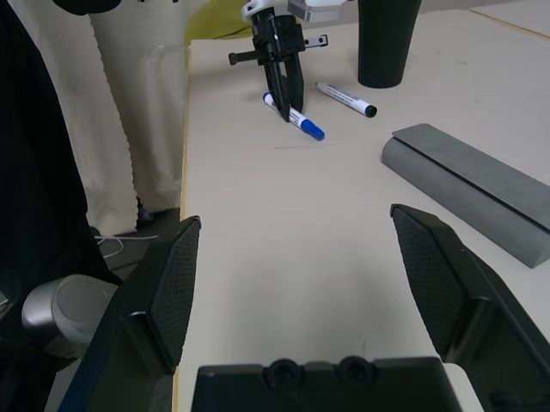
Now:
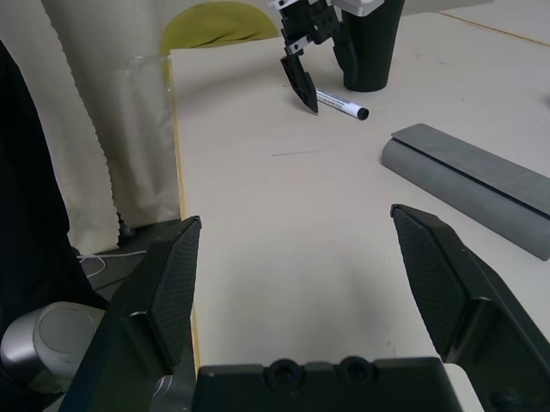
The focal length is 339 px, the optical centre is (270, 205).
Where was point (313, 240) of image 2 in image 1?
[305, 232]
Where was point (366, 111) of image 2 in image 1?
[374, 108]
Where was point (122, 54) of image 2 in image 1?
[148, 42]
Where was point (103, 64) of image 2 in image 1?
[129, 52]
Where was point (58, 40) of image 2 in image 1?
[88, 27]
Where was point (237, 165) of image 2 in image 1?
[243, 156]
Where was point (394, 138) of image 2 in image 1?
[394, 137]
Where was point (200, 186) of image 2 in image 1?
[206, 175]
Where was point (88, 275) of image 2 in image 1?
[105, 256]
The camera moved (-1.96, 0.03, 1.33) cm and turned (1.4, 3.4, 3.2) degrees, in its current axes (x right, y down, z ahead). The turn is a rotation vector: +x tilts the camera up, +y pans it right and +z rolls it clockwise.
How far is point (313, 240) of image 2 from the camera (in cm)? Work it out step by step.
Match in image 1: (305, 232)
Lens distortion: small
Without the rotation = (305, 232) rotated by (-1.4, -3.4, -3.2) degrees = (287, 239)
Parallax in x = 287 - 313 = -26 px
Pixels from centre = 287 - 270 = 17 px
Depth = (focal length * move right - pixels from centre * move ahead) / parallax = (339 * (-1.96) - 17 * 1.33) / (-26) = (-664.44 - 22.61) / (-26) = -687.05 / (-26) = 26.4 cm
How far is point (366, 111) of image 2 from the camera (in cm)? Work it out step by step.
Match in image 1: (374, 108)
Lens distortion: small
Without the rotation = (374, 108) rotated by (-1.4, -3.4, -3.2) degrees = (347, 113)
Parallax in x = 347 - 366 = -19 px
Pixels from centre = 347 - 270 = 77 px
Depth = (focal length * move right - pixels from centre * move ahead) / parallax = (339 * (-1.96) - 77 * 1.33) / (-19) = (-664.44 - 102.41) / (-19) = -766.85 / (-19) = 40.4 cm
